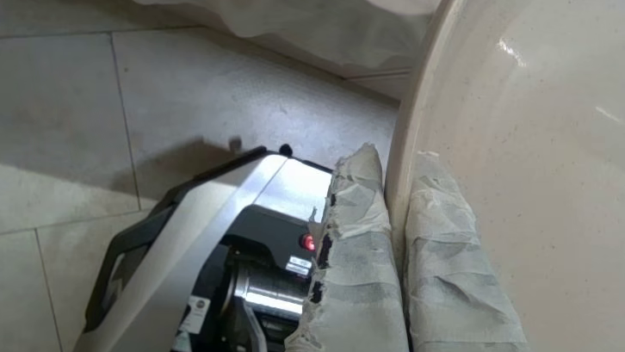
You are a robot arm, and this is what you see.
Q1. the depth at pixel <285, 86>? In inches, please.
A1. 44.5 inches

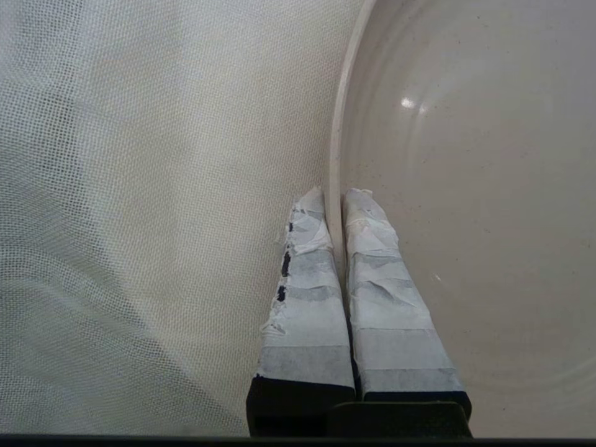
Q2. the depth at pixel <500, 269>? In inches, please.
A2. 7.8 inches

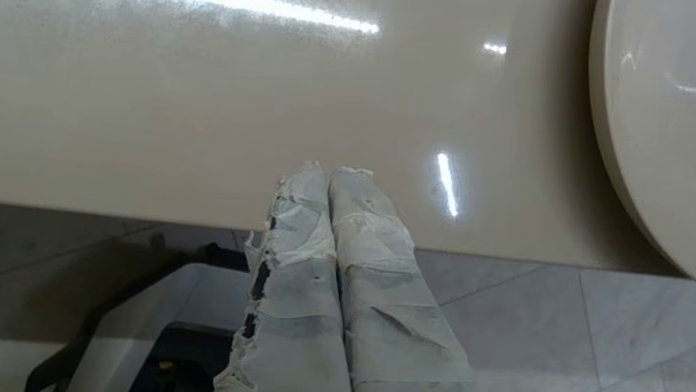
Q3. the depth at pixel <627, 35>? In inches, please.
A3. 10.7 inches

